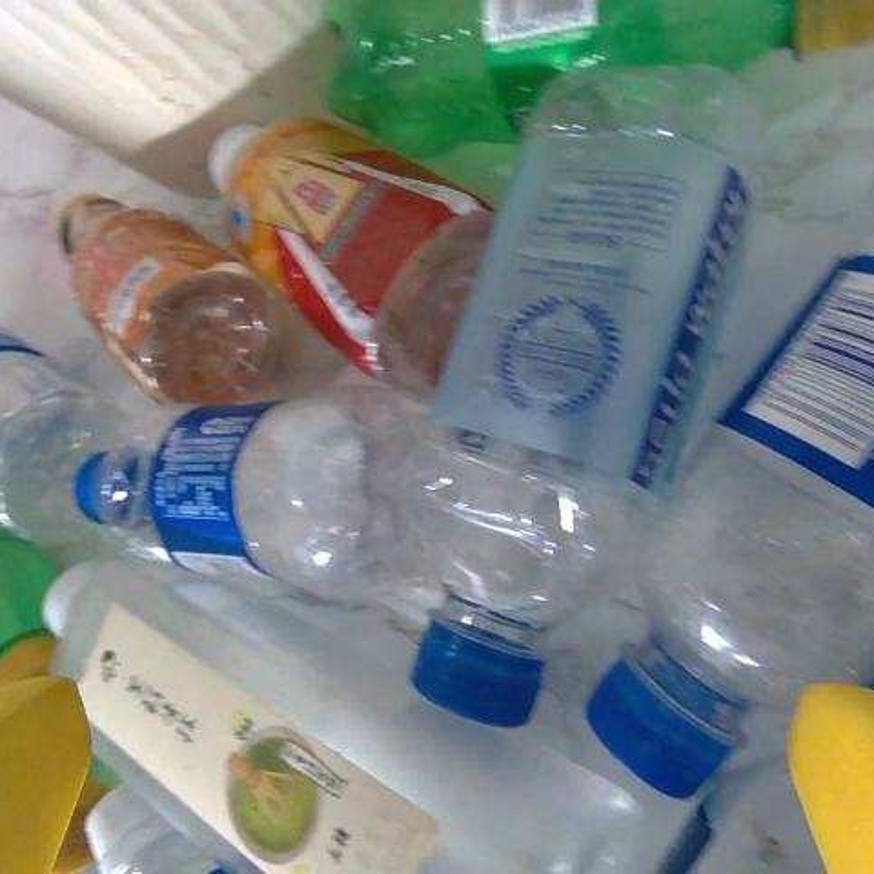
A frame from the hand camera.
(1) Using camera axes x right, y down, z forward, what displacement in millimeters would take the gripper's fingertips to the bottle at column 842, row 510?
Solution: [72, -24, 34]
